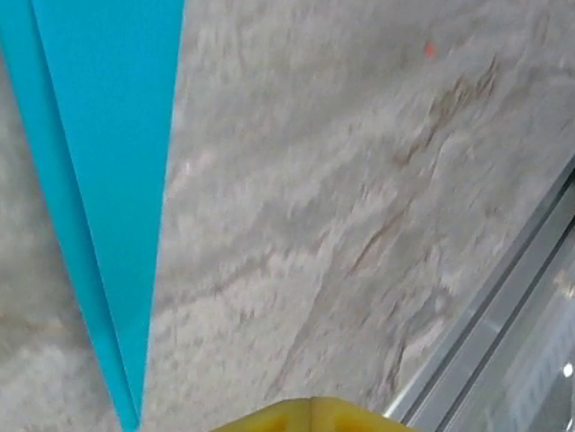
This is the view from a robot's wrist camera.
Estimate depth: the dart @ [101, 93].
~10.8 cm

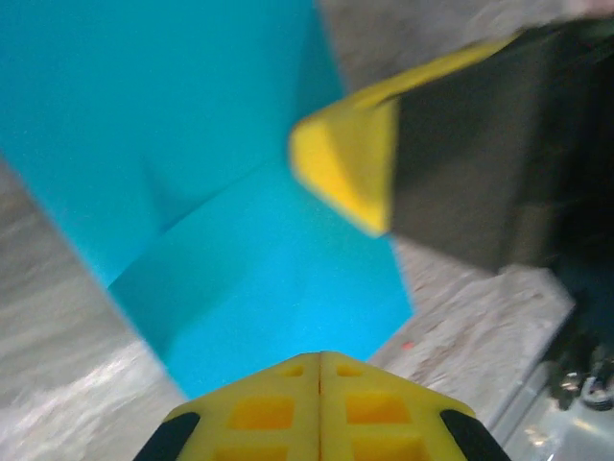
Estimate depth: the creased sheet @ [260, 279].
~12.7 cm

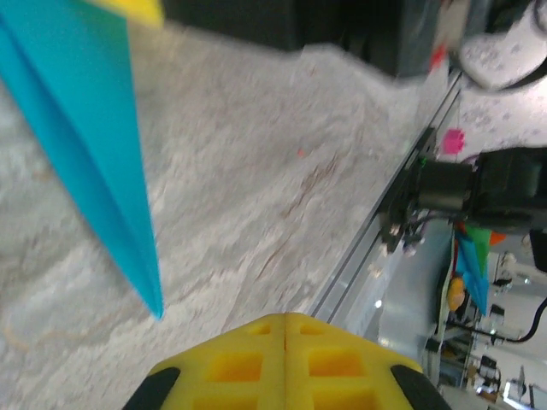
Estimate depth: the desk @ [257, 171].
~17.7 cm

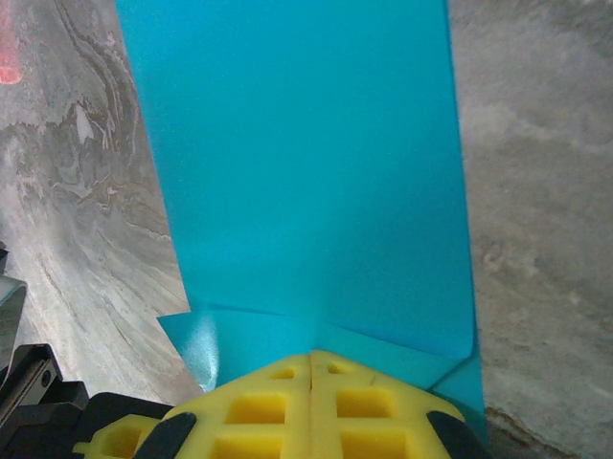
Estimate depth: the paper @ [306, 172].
~8.2 cm

